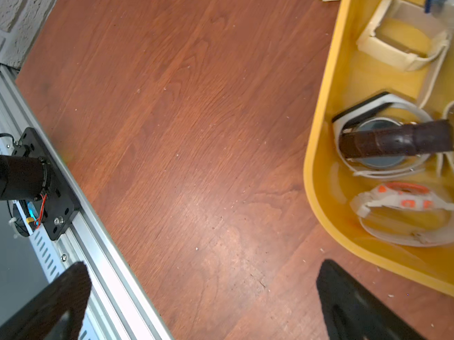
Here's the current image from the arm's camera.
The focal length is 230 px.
range to the cream strap @ (389, 51) from gripper tips (mm):
201
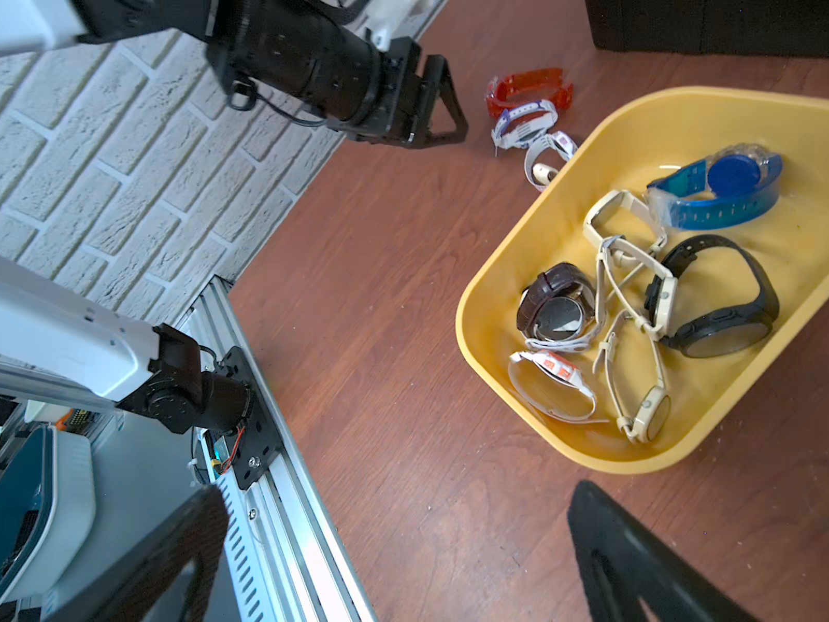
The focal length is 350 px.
range to the blue watch from gripper tips (mm):
300
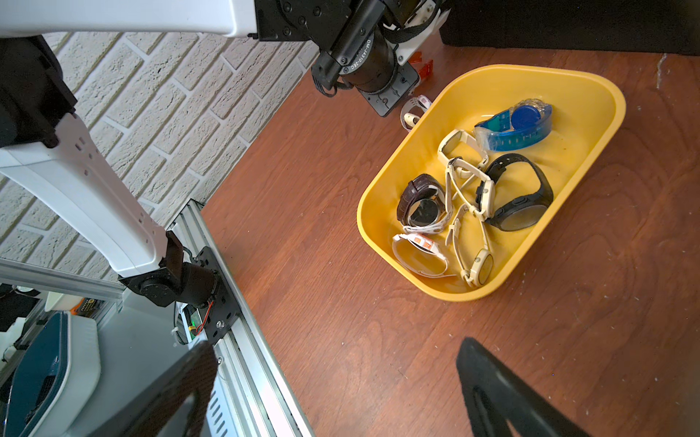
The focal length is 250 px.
range to the blue watch from gripper tips (mm):
297
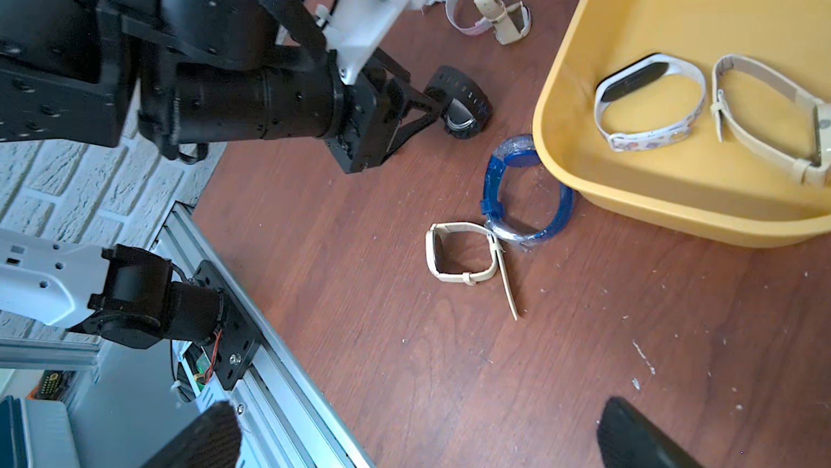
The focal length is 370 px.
range to the white-strapped watch @ (814, 170) from gripper tips (mm):
238
